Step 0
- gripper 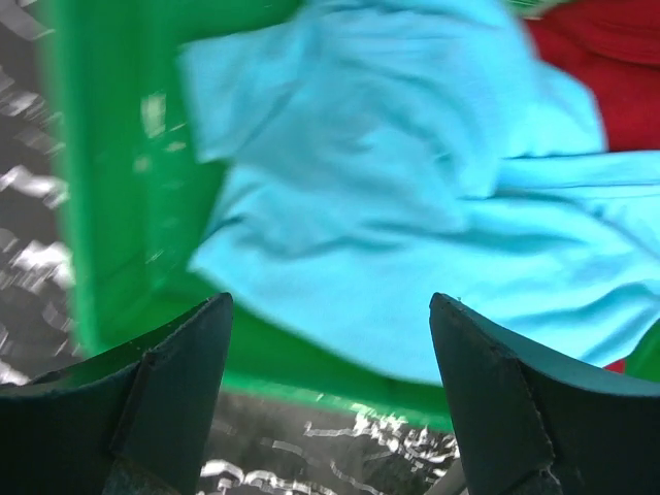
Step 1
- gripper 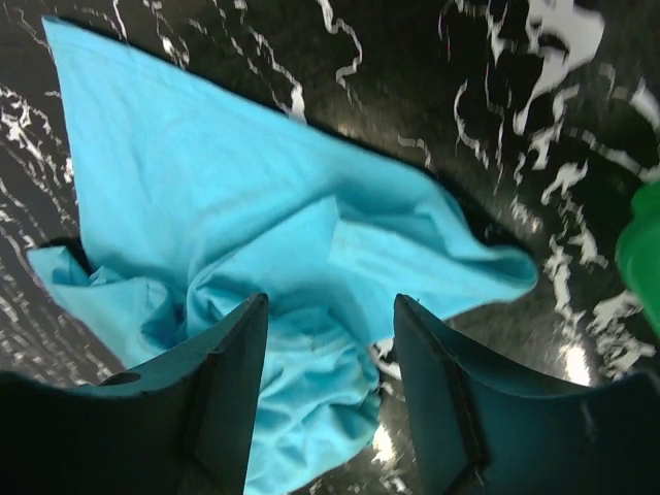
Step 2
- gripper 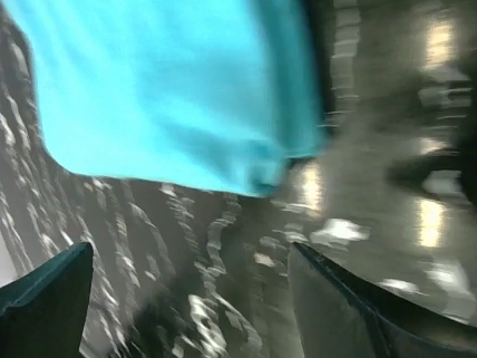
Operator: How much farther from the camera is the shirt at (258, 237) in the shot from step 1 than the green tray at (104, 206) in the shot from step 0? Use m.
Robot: 0.043
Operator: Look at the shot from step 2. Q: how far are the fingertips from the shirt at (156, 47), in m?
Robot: 0.084
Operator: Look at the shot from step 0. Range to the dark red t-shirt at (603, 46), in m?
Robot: 0.180
